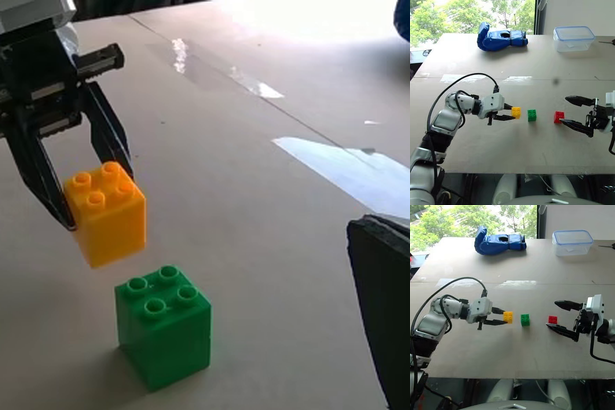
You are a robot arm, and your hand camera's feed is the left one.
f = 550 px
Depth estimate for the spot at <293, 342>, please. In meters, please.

The spot at <293, 342> sits about 0.267m away.

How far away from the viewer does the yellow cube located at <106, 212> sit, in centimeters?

About 26.1cm from the camera.

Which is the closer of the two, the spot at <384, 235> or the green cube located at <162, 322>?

Should be the spot at <384, 235>.

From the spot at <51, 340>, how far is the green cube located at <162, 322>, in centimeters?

Around 7.0cm, point to point.

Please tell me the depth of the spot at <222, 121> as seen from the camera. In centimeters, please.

Approximately 46.1cm.

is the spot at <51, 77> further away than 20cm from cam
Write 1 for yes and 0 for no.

1

